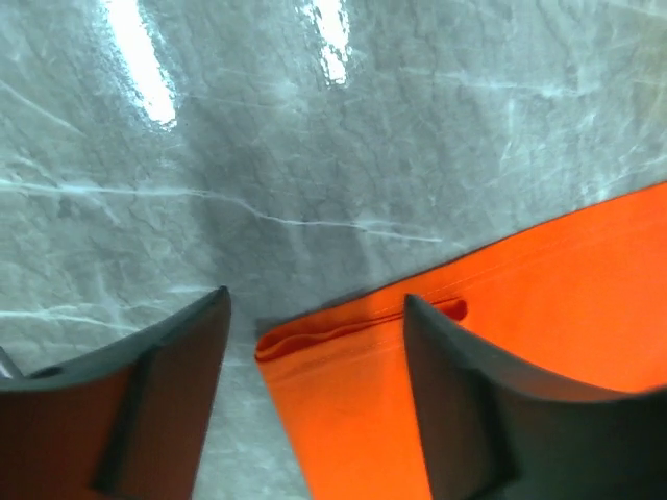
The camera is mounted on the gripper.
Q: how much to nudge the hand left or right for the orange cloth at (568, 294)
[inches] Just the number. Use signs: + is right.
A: 5.1
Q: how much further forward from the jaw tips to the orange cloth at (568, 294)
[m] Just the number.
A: 0.040
